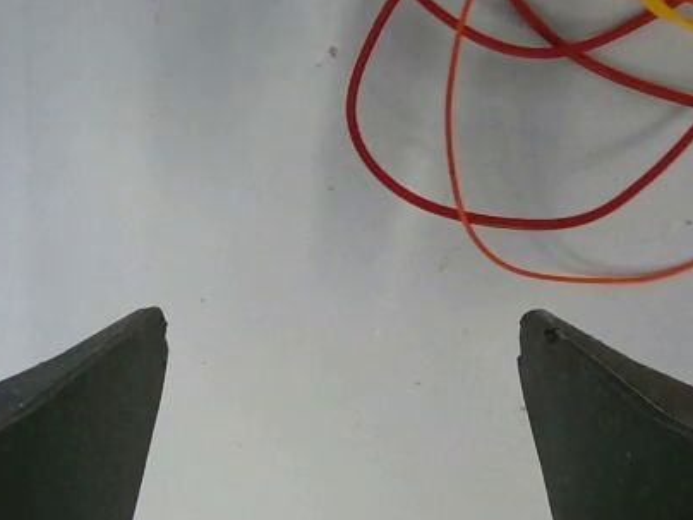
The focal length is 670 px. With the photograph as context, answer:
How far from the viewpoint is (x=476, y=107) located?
8.50 inches

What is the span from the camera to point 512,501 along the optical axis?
26.6 cm

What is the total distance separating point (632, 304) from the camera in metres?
0.23

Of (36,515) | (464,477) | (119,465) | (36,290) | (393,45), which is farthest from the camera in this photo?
(36,290)

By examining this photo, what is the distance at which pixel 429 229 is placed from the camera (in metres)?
0.23

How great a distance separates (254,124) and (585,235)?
12.0 cm

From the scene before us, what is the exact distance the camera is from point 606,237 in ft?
0.72

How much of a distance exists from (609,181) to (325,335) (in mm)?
117

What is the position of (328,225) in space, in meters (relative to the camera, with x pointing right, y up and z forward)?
(-0.007, 0.013, 0.244)

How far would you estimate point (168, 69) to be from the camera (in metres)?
0.24

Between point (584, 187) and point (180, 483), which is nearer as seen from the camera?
point (584, 187)

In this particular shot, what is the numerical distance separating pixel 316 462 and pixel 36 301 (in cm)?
14.1

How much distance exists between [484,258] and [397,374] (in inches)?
2.32

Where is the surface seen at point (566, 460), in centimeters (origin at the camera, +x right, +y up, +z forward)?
(3.9, -3.5, 11.7)

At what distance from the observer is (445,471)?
0.27 meters

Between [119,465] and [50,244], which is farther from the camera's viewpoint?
[50,244]

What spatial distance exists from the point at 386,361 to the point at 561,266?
0.07 meters

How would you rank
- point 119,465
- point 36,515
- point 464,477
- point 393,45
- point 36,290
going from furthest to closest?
point 36,290 → point 464,477 → point 393,45 → point 119,465 → point 36,515

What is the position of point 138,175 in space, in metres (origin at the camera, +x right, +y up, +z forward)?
(-0.080, 0.032, 0.258)

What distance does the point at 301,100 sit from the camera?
0.755ft

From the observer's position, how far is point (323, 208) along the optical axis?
24.2 centimetres

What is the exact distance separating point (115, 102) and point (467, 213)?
0.449 ft

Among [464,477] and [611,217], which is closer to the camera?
[611,217]
